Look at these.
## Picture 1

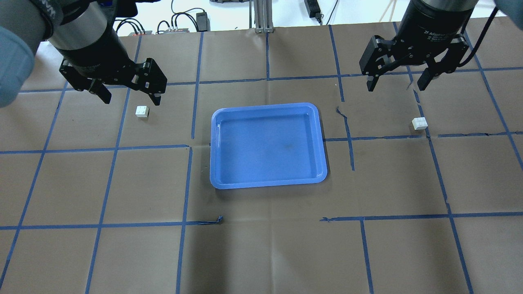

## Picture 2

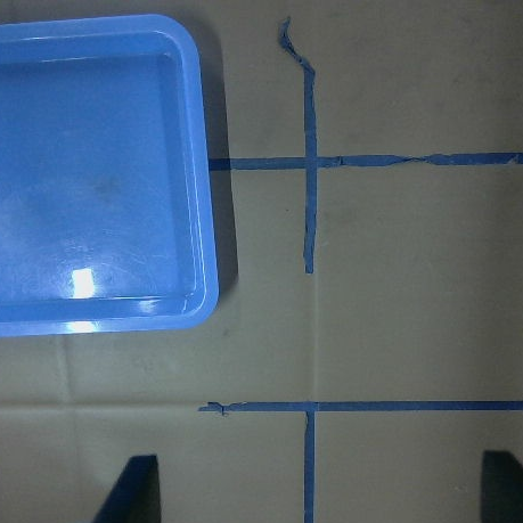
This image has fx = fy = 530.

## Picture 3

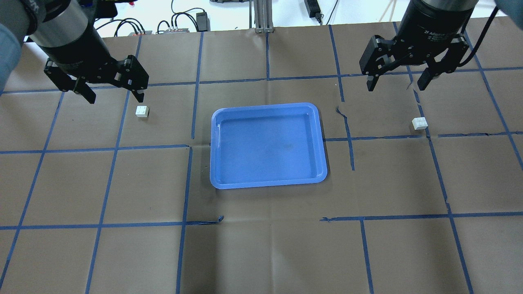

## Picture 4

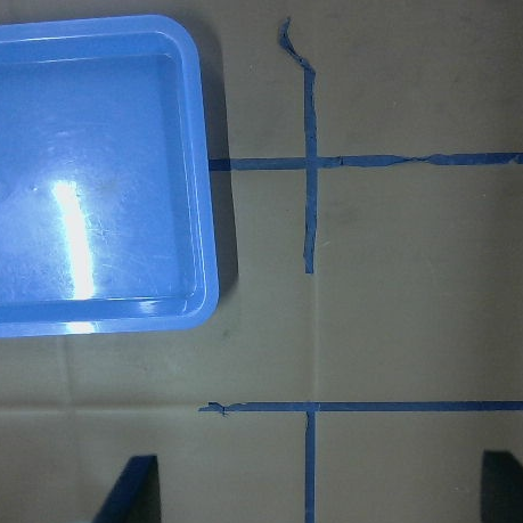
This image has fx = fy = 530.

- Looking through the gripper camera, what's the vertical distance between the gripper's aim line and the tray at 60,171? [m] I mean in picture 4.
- Up by 0.11 m.
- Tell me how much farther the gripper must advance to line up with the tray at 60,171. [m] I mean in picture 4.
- 0.33 m.
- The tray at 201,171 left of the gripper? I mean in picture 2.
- Yes.
